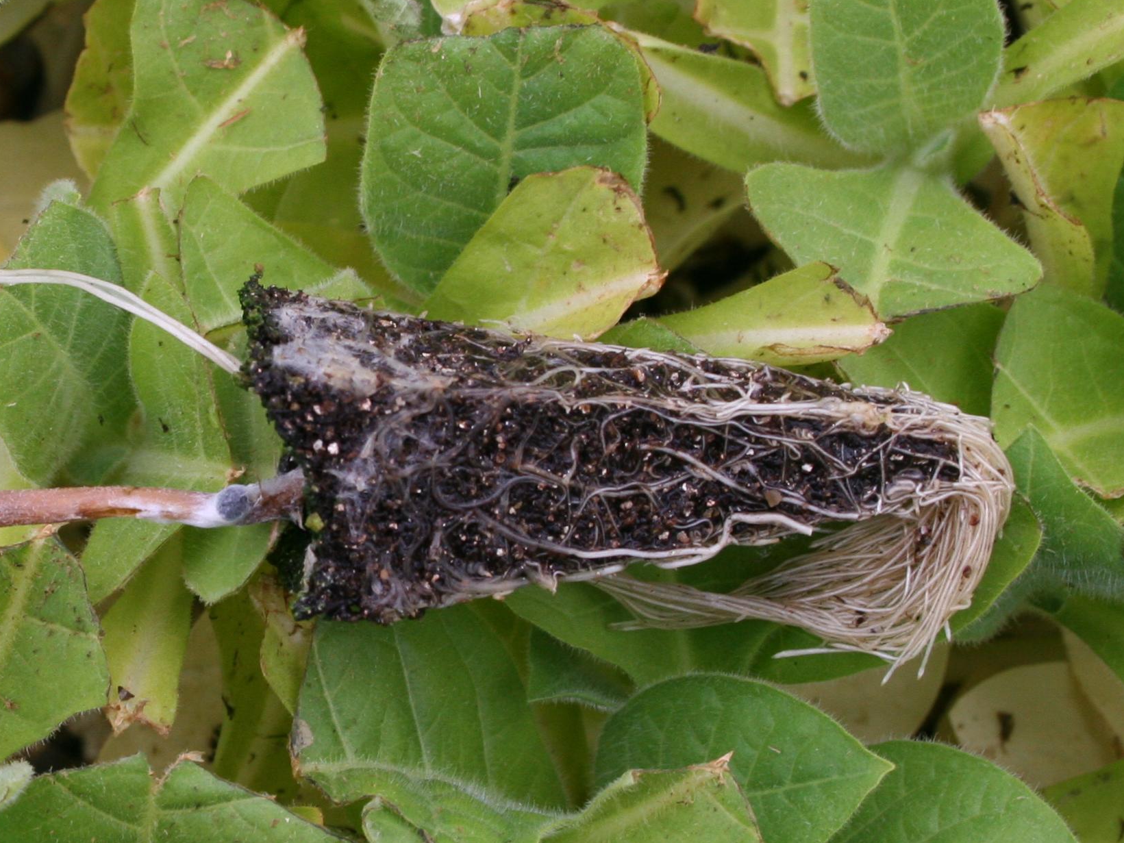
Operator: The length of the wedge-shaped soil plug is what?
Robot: About 6.0 cm.
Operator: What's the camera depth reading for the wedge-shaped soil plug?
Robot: About 18.6 cm.
